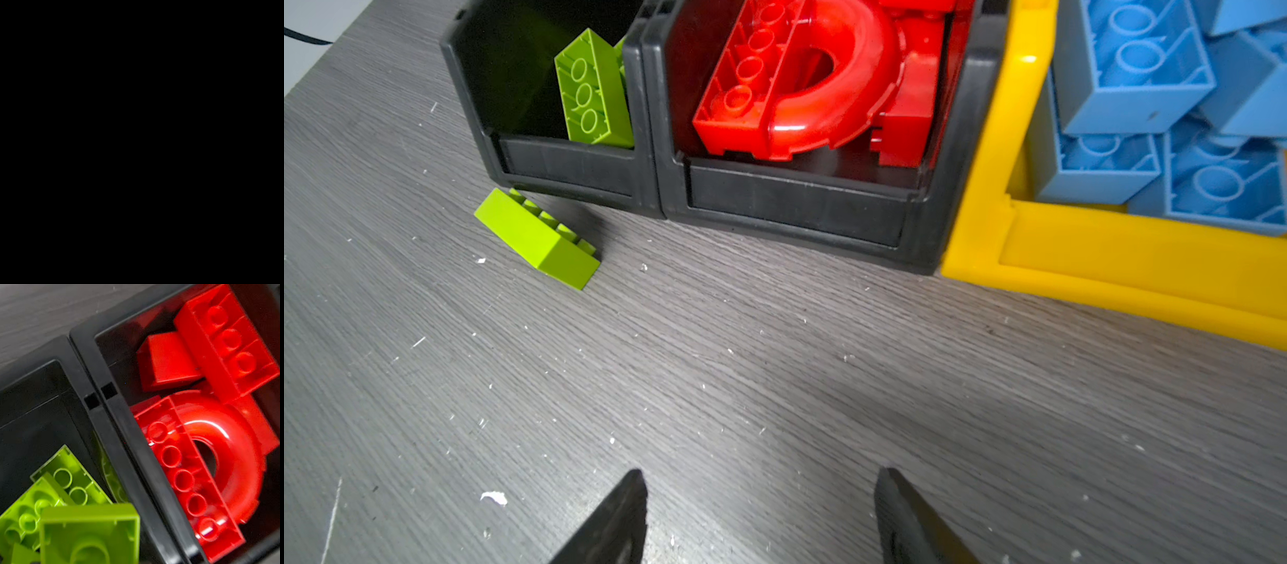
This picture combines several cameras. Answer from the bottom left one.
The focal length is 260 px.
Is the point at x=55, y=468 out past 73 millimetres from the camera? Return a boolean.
true
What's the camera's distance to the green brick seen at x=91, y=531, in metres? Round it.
0.09 metres
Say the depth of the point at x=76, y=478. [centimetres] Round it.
17 centimetres
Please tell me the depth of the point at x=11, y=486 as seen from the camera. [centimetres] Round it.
18 centimetres
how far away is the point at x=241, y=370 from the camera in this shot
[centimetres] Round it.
17 centimetres
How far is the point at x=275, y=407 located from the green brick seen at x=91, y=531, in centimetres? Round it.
16 centimetres
